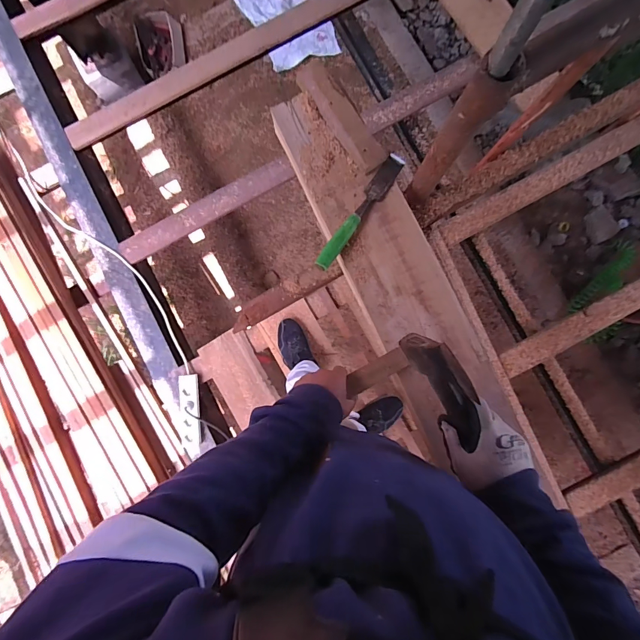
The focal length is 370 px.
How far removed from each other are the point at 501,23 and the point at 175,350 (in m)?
1.807

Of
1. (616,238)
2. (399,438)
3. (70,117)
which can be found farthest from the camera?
(616,238)

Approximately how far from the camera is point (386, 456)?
403 millimetres

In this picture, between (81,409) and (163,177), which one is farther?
(163,177)

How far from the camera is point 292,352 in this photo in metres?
1.240

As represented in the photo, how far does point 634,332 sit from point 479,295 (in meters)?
0.942

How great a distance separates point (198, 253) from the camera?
2410 millimetres

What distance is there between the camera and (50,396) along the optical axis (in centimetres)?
142.1

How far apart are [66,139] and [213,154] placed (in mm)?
1176

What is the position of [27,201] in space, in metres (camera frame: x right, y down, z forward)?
(-1.248, -0.507, 1.563)

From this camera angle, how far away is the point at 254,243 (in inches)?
95.77

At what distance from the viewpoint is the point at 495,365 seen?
1.298 metres

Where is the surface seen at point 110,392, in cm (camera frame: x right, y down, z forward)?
(-76.1, 26.4, 133.1)

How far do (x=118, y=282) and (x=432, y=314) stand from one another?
1222 millimetres

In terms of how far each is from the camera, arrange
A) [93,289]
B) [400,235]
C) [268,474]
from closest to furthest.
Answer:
1. [268,474]
2. [400,235]
3. [93,289]

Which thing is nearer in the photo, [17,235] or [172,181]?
[17,235]

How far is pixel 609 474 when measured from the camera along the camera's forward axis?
1.316m

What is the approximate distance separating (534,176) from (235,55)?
1293mm

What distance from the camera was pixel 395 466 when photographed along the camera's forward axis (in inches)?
14.92

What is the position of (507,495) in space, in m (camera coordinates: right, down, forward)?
(0.205, 0.192, 0.400)

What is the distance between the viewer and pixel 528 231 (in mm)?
2344

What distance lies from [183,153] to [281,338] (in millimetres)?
1912

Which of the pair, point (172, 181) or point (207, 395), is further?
point (172, 181)
